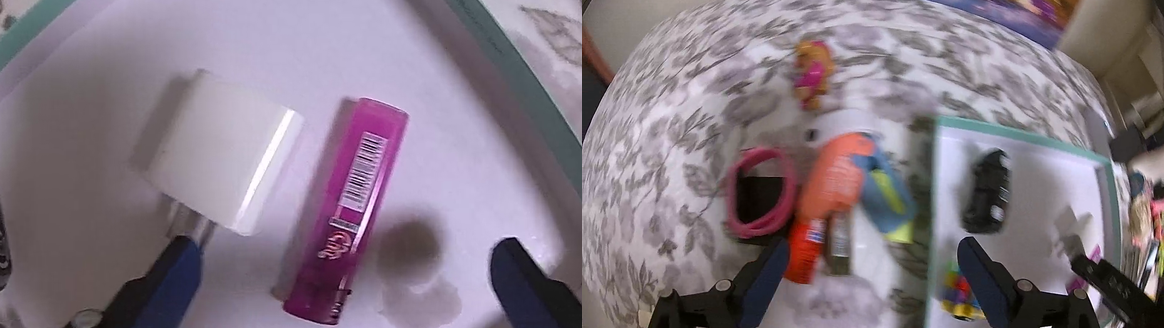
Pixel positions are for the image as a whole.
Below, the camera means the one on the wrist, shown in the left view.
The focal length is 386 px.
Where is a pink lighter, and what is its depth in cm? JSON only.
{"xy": [350, 208], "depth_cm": 12.8}
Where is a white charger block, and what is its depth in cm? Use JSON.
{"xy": [219, 153], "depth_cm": 11.5}
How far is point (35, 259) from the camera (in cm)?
13.2
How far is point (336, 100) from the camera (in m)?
0.147
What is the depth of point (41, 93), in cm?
14.7
